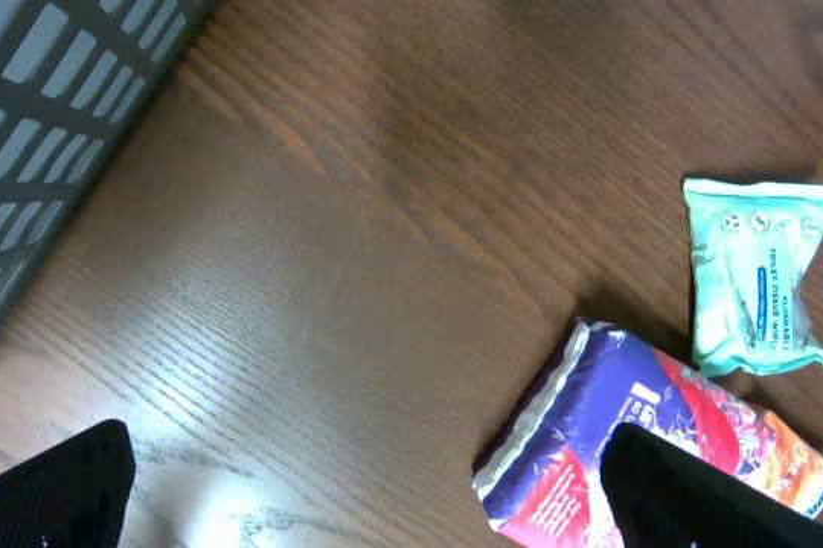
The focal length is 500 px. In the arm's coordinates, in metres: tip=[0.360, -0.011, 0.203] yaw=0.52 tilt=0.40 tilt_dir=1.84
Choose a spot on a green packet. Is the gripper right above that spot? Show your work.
Green packet: pixel (759, 223)
Where the gripper would land: (327, 305)
Offset right in the image: about 0.256 m
Offset up in the image: about 0.053 m
Image right, in the arm's axes = (cos(yaw), sin(yaw)) = (cos(0.52), sin(0.52)) = (0.868, 0.497)
Image up, in the arm's axes = (-sin(yaw), cos(yaw)) = (-0.497, 0.868)
Move = offset right * image right + offset up * image up = 0.256 * (0.868, 0.497) + 0.053 * (-0.497, 0.868) = (0.196, 0.173) m
Target = tip + move = (0.360, -0.011) + (0.196, 0.173) = (0.556, 0.162) m
Length of the move = sqrt(0.196^2 + 0.173^2) = 0.261 m
Lined up (within 0.02 m)? 0.261 >= 0.02, so no
